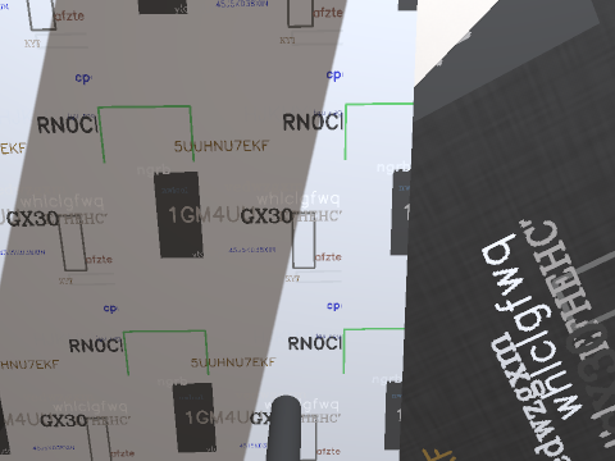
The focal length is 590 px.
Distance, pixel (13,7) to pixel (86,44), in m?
~0.027 meters
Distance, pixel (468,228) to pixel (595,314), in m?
~0.065 meters
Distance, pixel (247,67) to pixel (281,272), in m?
~0.079 meters
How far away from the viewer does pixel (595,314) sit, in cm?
~23.8 centimeters
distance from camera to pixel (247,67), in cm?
~21.0 centimeters
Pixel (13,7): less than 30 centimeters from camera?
yes
